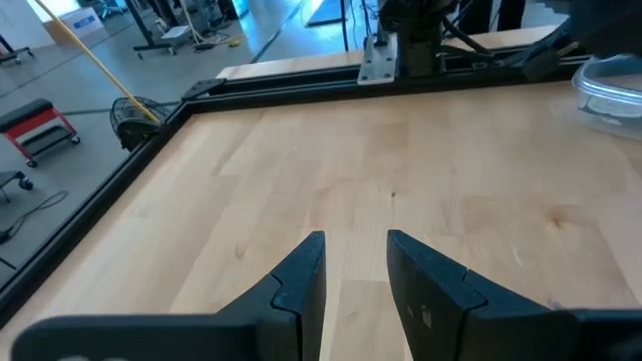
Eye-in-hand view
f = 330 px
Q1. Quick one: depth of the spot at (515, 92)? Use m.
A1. Roughly 0.394 m

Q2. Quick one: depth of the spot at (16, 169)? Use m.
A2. Roughly 2.481 m

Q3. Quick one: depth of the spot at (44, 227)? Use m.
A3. Roughly 1.897 m

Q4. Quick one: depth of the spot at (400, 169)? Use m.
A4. Roughly 0.337 m

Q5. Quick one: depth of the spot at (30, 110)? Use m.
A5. Roughly 2.433 m

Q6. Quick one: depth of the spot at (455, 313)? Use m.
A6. Roughly 0.060 m

